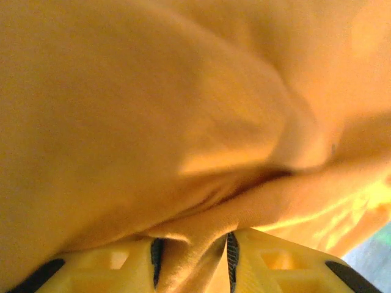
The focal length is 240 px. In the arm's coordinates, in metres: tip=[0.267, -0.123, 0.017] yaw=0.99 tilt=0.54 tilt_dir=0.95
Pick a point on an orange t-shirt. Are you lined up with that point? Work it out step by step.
Orange t-shirt: pixel (153, 110)
Where the gripper would land: (193, 236)
Offset right in the picture ≈ -0.012 m
Offset up in the picture ≈ 0.053 m
Picture right, in the arm's axes = (cos(yaw), sin(yaw)) = (cos(0.99), sin(0.99)) = (0.549, 0.836)
Picture up, in the arm's axes = (-sin(yaw), cos(yaw)) = (-0.836, 0.549)
Move = offset right × picture right + offset up × picture up = -0.012 × (0.549, 0.836) + 0.053 × (-0.836, 0.549) = (-0.051, 0.019) m
Goal = tip + move = (0.267, -0.123) + (-0.051, 0.019) = (0.216, -0.104) m
Length of the move = √((-0.051)² + 0.019²) = 0.054 m
Lined up (within 0.02 m)? 0.054 ≥ 0.02, so no
